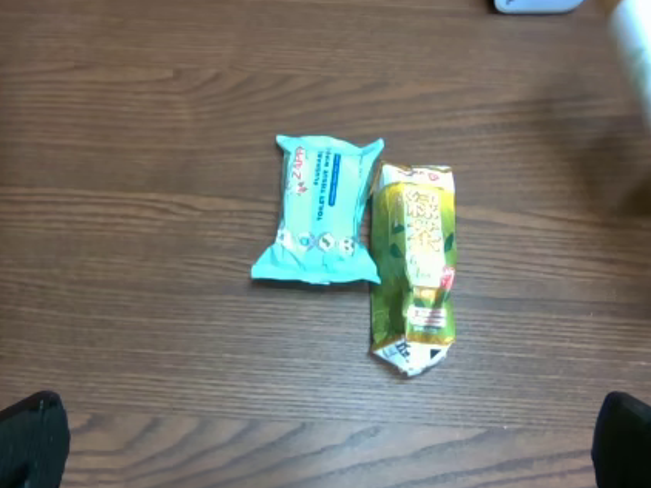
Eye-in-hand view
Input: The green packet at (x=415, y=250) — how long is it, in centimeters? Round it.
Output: 14 cm
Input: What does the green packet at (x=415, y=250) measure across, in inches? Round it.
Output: 2 in
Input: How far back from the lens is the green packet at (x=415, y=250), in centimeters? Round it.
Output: 32 cm
